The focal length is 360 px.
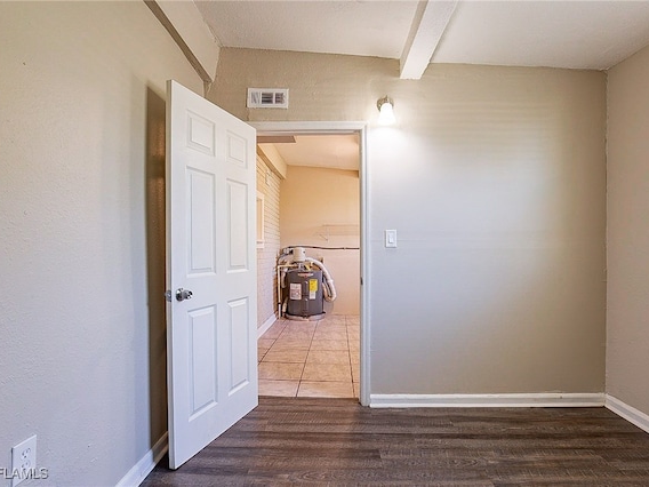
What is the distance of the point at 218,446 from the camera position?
199cm

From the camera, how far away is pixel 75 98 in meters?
1.34

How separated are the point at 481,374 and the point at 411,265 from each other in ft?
2.91

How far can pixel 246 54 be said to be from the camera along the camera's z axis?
2.47m

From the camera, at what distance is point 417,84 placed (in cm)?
243

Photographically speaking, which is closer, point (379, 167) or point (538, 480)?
point (538, 480)

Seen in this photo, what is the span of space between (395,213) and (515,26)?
1.26 metres

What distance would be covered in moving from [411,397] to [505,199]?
1.50 m

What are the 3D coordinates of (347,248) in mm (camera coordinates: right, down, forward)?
(394, 85, 5893)

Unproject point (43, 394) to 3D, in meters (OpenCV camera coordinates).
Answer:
(-0.92, 0.50, 1.20)

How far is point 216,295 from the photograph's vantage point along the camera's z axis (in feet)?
6.72

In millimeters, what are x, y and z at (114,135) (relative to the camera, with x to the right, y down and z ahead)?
(-898, -463, 1558)

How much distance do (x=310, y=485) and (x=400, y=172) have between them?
1.88 metres

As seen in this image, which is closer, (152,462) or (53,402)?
(53,402)

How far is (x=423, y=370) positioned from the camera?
2430 mm

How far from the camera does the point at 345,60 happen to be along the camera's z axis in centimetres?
245

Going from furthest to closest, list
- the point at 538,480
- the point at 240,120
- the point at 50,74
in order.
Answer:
the point at 240,120 > the point at 538,480 > the point at 50,74

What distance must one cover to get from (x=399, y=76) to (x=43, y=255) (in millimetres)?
2233

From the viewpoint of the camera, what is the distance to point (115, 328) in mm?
1565

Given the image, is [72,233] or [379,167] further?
[379,167]

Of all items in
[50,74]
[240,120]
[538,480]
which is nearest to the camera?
[50,74]

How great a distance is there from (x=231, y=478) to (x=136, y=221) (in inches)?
51.3

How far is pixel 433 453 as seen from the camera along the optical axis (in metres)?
1.89
